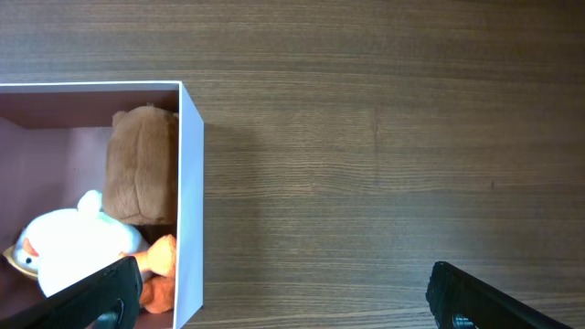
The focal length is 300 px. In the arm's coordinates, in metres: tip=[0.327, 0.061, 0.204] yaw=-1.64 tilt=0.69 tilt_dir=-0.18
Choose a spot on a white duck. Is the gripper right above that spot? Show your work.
White duck: at (74, 240)
Where the gripper would land: (270, 251)
Gap right in the image ≈ -0.158 m
Gap up in the image ≈ 0.008 m
Image right, in the arm's axes = (cos(yaw), sin(yaw)) = (cos(-1.64), sin(-1.64)) = (-0.069, -0.998)
Image up, in the arm's axes = (-sin(yaw), cos(yaw)) = (0.998, -0.069)
Move = gap right * image right + gap up * image up = -0.158 * (-0.069, -0.998) + 0.008 * (0.998, -0.069) = (0.019, 0.157) m
Goal = tip + move = (0.327, 0.061) + (0.019, 0.157) = (0.346, 0.218) m
Length of the move = sqrt(0.019^2 + 0.157^2) = 0.158 m
Lined up (within 0.02 m)? 0.158 >= 0.02, so no
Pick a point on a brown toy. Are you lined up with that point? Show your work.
Brown toy: at (139, 201)
Where the gripper would land: (270, 251)
Gap right in the image ≈ -0.108 m
Gap up in the image ≈ 0.040 m
Image right, in the arm's axes = (cos(yaw), sin(yaw)) = (cos(-1.64), sin(-1.64)) = (-0.069, -0.998)
Image up, in the arm's axes = (-sin(yaw), cos(yaw)) = (0.998, -0.069)
Move = gap right * image right + gap up * image up = -0.108 * (-0.069, -0.998) + 0.040 * (0.998, -0.069) = (0.047, 0.105) m
Goal = tip + move = (0.327, 0.061) + (0.047, 0.105) = (0.374, 0.166) m
Length of the move = sqrt(0.047^2 + 0.105^2) = 0.115 m
Lined up (within 0.02 m)? 0.115 >= 0.02, so no
